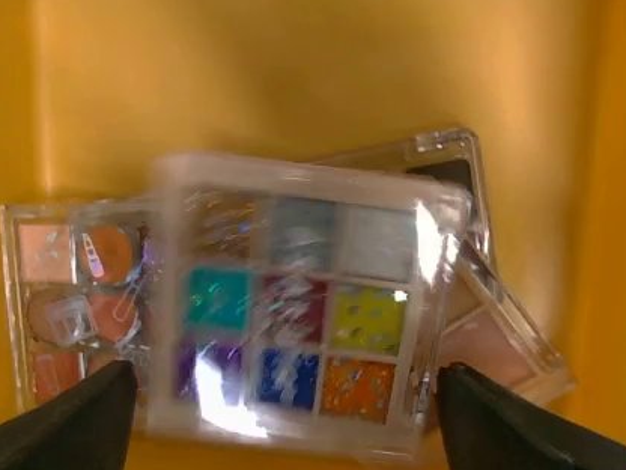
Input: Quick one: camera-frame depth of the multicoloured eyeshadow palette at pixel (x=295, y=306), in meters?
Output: 0.146 m
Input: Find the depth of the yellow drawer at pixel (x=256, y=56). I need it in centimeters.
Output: 18.8 cm
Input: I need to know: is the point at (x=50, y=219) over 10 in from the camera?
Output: nope
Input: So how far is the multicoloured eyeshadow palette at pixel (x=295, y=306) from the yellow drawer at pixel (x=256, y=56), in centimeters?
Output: 8.5 cm
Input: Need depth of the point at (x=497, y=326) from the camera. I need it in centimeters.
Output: 16.7 cm
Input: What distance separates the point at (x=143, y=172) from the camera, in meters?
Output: 0.196 m
